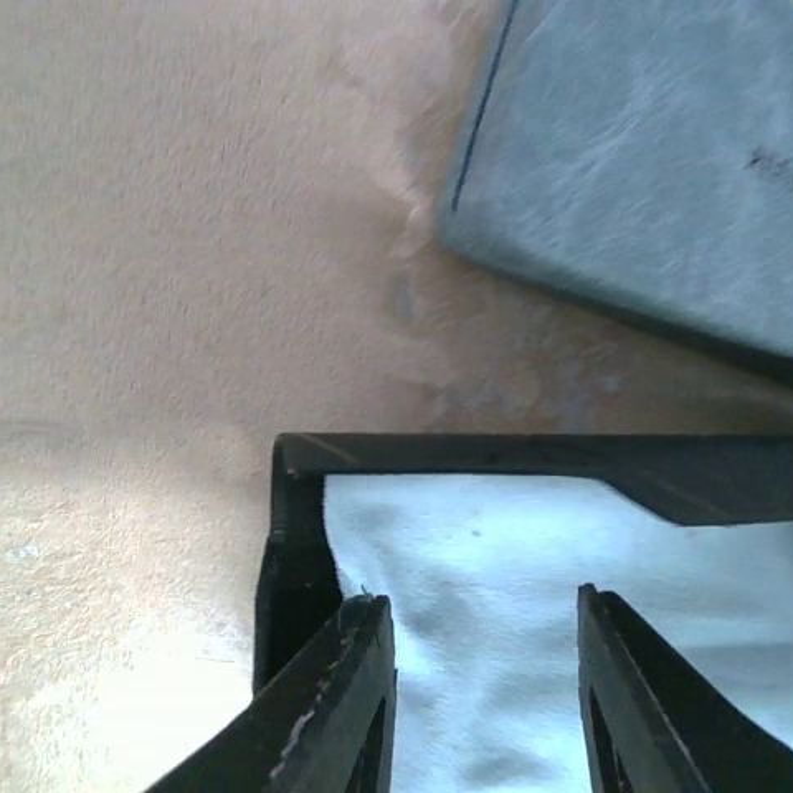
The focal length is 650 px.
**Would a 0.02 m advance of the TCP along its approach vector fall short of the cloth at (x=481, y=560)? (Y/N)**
Y

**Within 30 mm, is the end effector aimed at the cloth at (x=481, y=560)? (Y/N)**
Y

